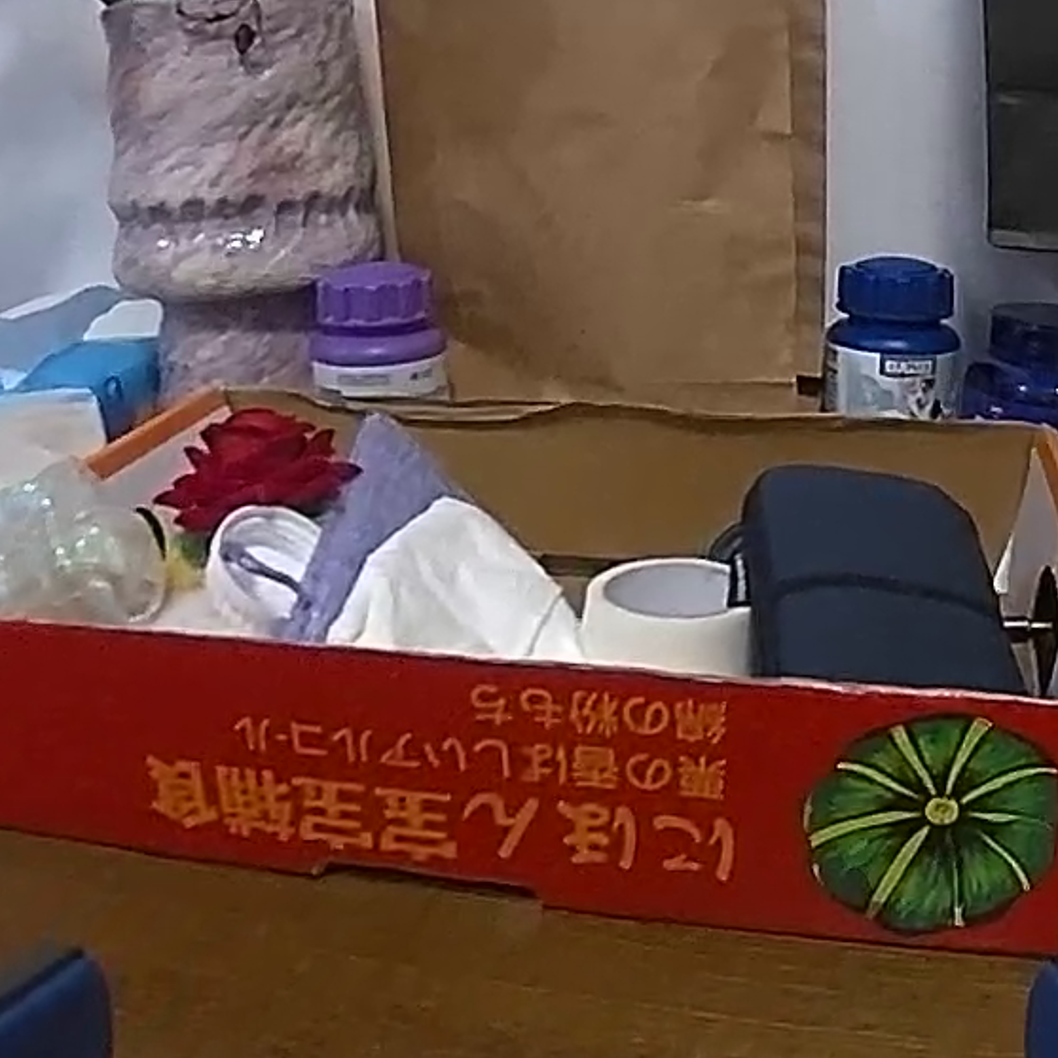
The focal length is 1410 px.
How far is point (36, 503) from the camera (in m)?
0.371
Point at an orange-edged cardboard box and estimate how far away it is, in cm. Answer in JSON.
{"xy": [594, 787], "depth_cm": 32.3}
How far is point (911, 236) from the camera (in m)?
0.649
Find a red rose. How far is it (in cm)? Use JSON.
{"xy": [279, 463], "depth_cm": 41.3}
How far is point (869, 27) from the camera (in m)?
0.613
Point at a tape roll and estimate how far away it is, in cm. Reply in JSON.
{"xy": [658, 617], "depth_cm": 42.1}
